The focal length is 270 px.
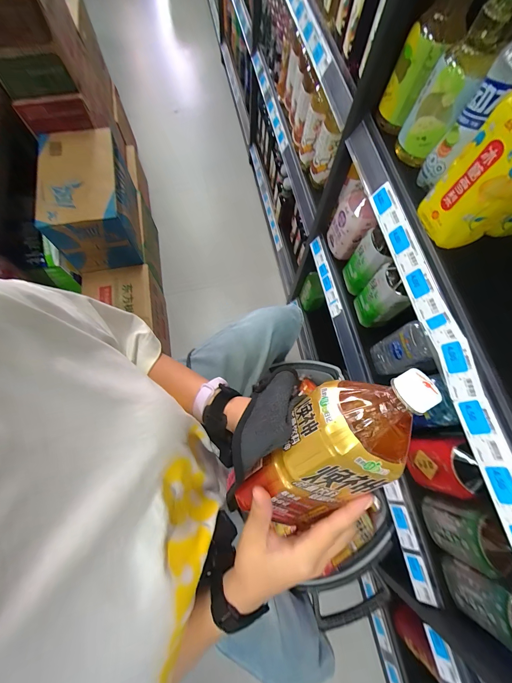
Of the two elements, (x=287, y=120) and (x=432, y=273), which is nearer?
(x=432, y=273)

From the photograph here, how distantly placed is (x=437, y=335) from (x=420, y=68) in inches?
15.13

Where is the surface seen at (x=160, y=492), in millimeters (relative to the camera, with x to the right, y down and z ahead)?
(-80, 127, 230)

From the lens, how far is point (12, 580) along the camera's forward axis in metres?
0.142

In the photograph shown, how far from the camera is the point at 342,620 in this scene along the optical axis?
22.81 inches

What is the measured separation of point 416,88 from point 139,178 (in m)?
1.230

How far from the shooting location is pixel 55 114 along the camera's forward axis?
0.790 metres

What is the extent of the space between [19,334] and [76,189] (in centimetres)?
80.2

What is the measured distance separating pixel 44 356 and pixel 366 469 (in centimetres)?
25.3

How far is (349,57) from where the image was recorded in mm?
500

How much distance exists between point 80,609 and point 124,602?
0.031m

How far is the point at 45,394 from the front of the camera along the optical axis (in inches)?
7.29

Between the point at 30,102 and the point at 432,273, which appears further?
the point at 30,102

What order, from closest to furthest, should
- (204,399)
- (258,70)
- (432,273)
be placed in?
1. (204,399)
2. (432,273)
3. (258,70)

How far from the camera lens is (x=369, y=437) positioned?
20.7cm

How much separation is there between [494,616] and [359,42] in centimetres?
95.1

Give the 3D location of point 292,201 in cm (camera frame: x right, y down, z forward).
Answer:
(14.4, -54.9, 107.2)

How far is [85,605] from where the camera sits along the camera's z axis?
0.541 feet

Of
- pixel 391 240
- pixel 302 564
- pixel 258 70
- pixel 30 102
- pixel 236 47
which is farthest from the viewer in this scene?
pixel 236 47

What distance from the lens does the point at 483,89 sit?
324 millimetres

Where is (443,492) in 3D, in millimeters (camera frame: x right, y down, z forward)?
(344, 276, 502)

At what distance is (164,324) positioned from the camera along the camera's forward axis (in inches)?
41.69

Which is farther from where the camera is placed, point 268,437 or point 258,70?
point 258,70
